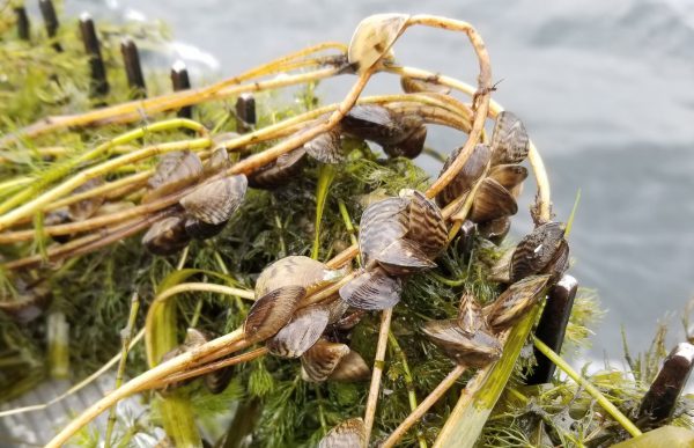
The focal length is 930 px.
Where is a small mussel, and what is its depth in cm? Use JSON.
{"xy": [464, 342], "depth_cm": 24.4}
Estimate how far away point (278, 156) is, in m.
0.30
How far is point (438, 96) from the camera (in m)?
0.31
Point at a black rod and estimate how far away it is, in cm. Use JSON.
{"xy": [553, 327], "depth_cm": 26.1}
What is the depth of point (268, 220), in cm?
32.3
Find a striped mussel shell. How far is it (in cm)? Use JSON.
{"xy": [295, 274], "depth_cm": 25.7}
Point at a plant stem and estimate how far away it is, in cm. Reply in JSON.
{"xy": [377, 372], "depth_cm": 25.8}
